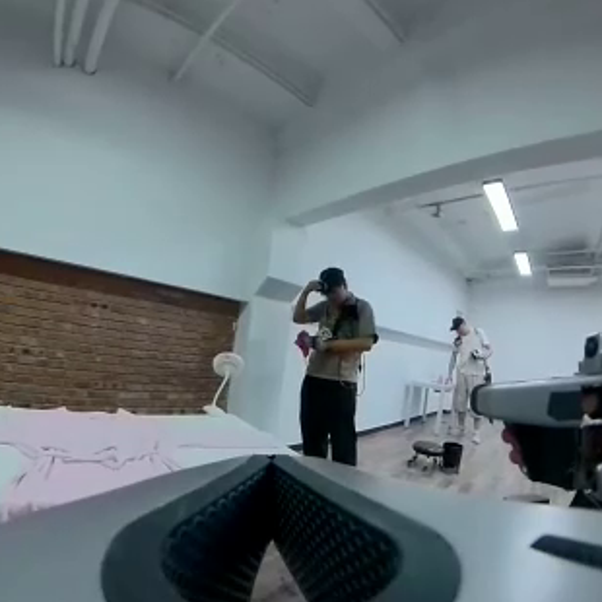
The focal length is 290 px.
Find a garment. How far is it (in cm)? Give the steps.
Location: (329, 402)
Edge pixels: (301, 420), (354, 420)
Span in the image = 354 - 301 = 53 px
True span: about 36.8 cm
Depth = focal length * true span / span in the image = 290 * 36.8 / 53 = 201.4 cm
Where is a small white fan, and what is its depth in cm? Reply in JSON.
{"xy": [230, 364], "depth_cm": 136.8}
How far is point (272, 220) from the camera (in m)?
2.33
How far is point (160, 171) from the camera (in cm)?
191.0
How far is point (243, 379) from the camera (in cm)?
228.4
